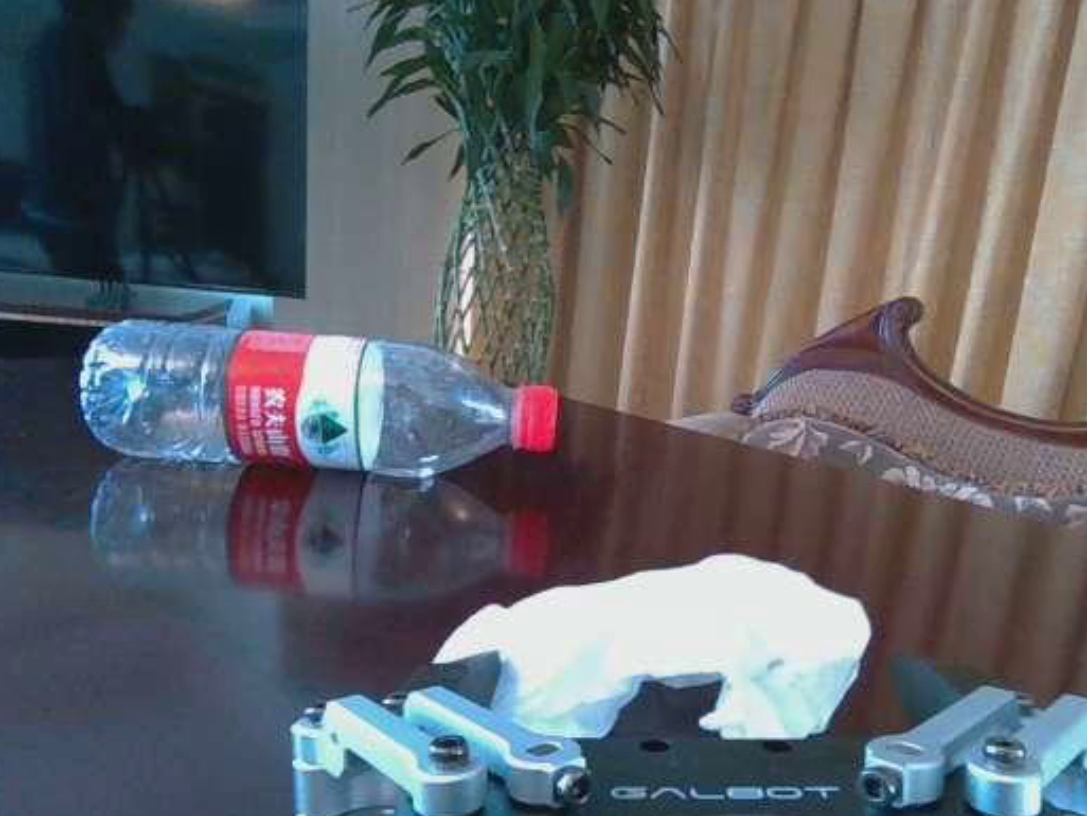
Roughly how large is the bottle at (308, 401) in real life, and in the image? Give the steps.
Actual size ≈ 20.8 cm
Endpoints: (80, 383), (555, 421)
Apparent size = √((555 − 80)² + (421 − 383)²) = 477 px
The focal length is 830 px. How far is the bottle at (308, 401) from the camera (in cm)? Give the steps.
Depth = focal length × actual size / apparent size = 830 × 20.8 / 477 = 36.2 cm
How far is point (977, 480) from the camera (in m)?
1.45
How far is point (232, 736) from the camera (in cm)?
19.6
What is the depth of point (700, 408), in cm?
255.8
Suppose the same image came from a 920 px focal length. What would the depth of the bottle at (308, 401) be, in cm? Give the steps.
Depth = focal length × actual size / apparent size = 920 × 20.8 / 477 = 40.1 cm
